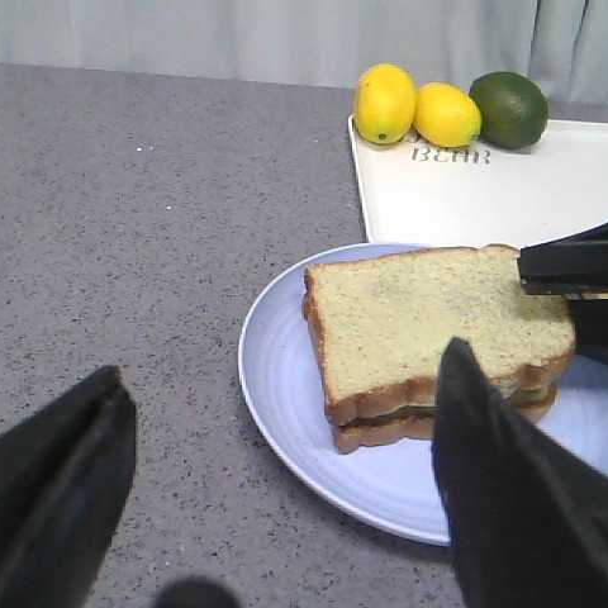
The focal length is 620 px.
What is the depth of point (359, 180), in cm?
54.7
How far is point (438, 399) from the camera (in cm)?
11.5
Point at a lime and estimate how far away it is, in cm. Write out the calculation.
Location: (509, 109)
Endpoints: (501, 71), (521, 148)
Size in the image = √((521 - 501)² + (148 - 71)²) = 80 px
Real size ≈ 7.8 cm
Distance = focal length × real size / size in the image = 620 × 7.8 / 80 = 60.5 cm
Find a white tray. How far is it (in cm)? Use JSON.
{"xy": [526, 184], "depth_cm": 58.7}
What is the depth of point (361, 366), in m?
0.316
